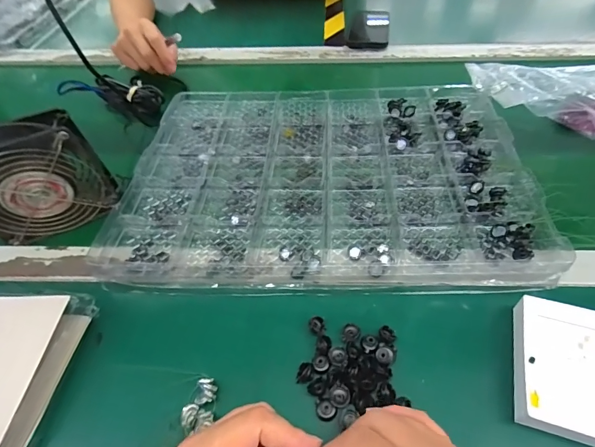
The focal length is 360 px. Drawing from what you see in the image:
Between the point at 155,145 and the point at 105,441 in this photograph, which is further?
the point at 155,145

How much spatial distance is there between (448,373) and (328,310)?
0.372ft

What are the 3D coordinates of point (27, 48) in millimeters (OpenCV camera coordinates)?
(-535, -349, 771)

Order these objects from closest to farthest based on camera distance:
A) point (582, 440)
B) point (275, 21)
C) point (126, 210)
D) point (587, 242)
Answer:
point (582, 440) → point (587, 242) → point (126, 210) → point (275, 21)

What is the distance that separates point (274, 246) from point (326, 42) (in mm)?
498

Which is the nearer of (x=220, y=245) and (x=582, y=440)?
(x=582, y=440)

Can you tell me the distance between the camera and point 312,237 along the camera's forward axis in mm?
367

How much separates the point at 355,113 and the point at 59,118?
34.7cm

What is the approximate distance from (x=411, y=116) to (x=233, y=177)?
0.255m

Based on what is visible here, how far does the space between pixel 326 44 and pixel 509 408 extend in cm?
65.2

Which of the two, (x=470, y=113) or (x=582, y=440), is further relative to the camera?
(x=470, y=113)

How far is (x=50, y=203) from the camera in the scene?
40.8cm

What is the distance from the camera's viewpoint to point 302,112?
0.514 metres

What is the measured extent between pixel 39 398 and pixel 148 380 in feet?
0.244

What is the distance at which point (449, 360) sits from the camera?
11.59 inches

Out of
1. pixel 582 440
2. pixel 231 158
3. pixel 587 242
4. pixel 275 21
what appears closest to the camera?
pixel 582 440

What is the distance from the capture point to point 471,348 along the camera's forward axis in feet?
0.975

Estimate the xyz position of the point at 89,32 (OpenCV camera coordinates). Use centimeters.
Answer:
(-51.6, -47.7, 95.5)

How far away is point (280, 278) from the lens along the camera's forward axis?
1.159ft

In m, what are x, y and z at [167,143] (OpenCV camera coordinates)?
(-0.168, -0.105, 0.491)

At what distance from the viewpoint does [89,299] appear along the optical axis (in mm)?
336

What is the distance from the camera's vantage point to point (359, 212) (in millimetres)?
382

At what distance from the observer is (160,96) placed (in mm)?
571
